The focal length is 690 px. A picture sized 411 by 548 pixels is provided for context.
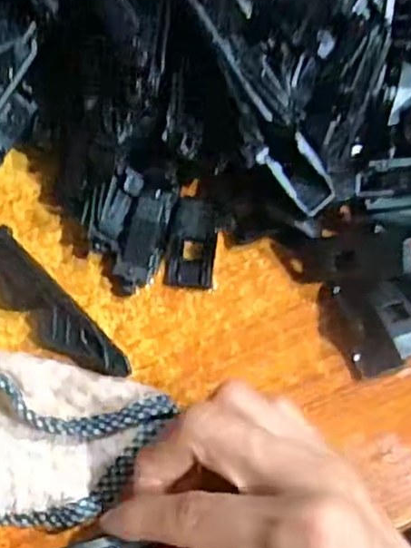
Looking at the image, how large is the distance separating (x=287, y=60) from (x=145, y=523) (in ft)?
0.599

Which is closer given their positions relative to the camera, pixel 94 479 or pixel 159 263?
pixel 94 479

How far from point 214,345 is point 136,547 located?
87 mm

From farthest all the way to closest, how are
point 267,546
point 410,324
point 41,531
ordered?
point 410,324 > point 41,531 > point 267,546

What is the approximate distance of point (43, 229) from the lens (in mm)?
295

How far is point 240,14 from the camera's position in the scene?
0.278 metres

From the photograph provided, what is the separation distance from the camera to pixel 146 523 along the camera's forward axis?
0.214 metres

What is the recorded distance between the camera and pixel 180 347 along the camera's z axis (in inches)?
11.00

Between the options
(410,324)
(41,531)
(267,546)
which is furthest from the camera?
(410,324)

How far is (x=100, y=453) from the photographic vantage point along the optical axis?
256 millimetres

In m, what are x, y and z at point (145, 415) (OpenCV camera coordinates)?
(-0.023, 0.053, 0.254)

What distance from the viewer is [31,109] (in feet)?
0.964

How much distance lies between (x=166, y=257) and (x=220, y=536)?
126 mm

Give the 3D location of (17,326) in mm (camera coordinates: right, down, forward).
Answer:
(-78, 21, 276)

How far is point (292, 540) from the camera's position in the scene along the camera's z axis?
190 millimetres

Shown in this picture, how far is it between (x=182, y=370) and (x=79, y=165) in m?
0.097

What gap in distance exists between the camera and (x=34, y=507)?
0.775 ft

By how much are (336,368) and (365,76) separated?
117 millimetres

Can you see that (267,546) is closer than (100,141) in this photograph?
Yes

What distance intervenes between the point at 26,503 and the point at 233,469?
7.9 cm

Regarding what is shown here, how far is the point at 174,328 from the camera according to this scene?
283 millimetres

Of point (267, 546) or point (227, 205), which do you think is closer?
point (267, 546)

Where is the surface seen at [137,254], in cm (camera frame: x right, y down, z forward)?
(-2.8, -0.8, 28.1)
